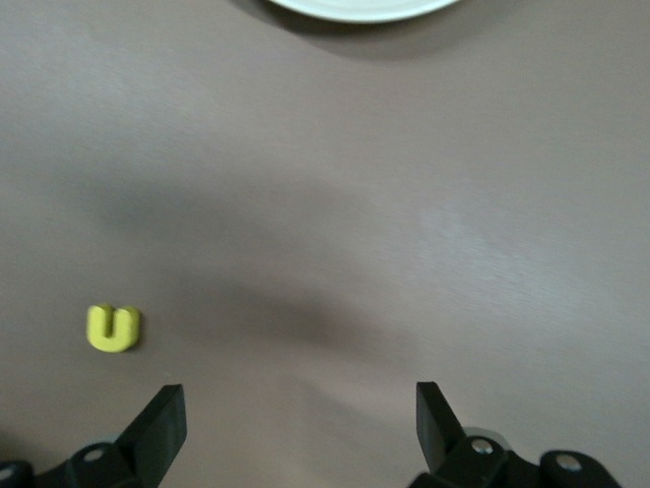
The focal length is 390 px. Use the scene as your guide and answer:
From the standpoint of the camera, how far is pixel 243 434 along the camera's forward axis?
218 millimetres

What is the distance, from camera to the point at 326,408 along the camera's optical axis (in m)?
0.216

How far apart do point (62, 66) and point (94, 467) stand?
206 mm

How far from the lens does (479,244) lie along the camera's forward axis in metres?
0.208

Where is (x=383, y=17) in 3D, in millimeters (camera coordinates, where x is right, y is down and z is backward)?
(27, -108, -186)

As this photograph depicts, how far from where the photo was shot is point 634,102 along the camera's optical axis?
20.1 centimetres

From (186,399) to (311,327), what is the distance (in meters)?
0.081

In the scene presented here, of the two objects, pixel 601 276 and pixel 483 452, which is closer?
pixel 483 452

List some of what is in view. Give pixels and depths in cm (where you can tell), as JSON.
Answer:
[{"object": "cream-white plate", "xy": [356, 9]}, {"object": "yellow letter", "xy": [112, 326], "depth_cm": 21.4}]

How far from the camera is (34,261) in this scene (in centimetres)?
21.6

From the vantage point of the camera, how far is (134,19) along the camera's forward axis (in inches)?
8.12

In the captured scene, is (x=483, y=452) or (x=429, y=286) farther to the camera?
(x=429, y=286)

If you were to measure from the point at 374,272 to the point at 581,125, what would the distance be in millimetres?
132

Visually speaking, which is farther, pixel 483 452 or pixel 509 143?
pixel 509 143

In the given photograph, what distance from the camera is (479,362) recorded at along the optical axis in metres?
0.211

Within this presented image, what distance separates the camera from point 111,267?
0.705 feet

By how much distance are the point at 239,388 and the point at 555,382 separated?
172 mm

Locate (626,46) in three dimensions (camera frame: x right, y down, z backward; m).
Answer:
(0.152, -0.102, -0.199)
